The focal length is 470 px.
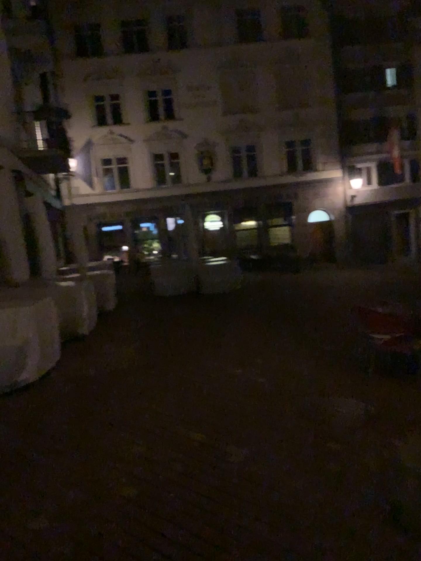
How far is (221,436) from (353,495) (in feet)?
3.97

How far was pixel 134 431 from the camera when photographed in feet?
12.9

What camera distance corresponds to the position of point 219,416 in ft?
13.8

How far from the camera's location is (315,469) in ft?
10.6

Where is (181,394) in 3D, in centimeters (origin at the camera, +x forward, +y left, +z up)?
(479, 28, -122)

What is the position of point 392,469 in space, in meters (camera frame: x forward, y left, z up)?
(3.06, -1.19, -1.27)

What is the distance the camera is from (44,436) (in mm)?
3887

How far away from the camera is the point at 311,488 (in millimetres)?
2973

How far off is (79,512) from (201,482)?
0.79 metres

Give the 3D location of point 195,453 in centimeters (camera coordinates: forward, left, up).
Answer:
(351, 11, -134)

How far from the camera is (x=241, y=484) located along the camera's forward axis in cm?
306

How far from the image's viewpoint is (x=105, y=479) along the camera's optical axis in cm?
315

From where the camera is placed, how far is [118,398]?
4.70 m

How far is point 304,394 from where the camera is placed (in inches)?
185
